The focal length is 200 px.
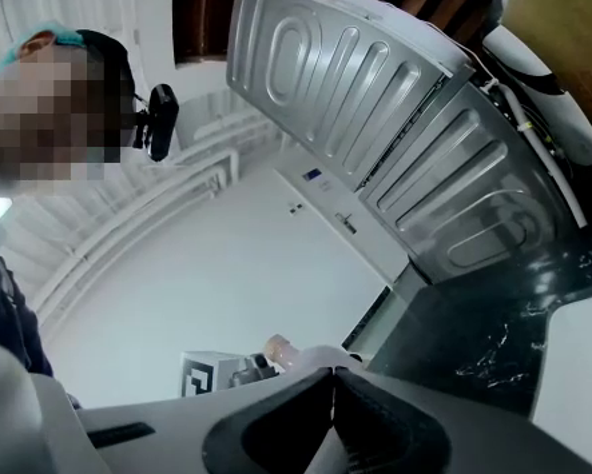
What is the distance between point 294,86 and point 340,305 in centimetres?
185.2

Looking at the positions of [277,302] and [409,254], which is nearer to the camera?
[409,254]

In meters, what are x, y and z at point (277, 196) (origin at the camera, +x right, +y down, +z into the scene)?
(-0.222, -0.466, 2.380)

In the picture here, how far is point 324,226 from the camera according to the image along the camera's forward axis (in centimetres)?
232.5

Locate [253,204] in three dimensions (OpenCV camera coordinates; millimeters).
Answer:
(-476, -357, 2273)

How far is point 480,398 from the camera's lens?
0.09 metres

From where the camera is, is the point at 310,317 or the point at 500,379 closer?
the point at 500,379

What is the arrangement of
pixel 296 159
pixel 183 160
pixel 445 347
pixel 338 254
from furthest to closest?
1. pixel 296 159
2. pixel 338 254
3. pixel 183 160
4. pixel 445 347

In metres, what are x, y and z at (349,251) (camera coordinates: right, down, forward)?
(0.607, 0.164, 2.242)

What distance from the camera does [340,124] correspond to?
0.59 metres

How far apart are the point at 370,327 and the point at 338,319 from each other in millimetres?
386

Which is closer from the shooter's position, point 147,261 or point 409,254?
point 409,254

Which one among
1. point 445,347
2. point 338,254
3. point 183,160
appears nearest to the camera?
point 445,347

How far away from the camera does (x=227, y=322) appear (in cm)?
170.1

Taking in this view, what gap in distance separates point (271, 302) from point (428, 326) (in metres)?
1.72

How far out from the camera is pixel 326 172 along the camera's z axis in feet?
8.89

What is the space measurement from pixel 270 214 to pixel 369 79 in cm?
188.7

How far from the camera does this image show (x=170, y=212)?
1956mm

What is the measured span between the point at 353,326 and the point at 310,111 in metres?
1.90

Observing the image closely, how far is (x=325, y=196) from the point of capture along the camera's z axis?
2519 millimetres

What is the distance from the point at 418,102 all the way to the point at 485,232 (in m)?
0.38

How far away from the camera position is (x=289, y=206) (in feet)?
7.74

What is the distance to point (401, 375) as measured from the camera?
20.9 cm
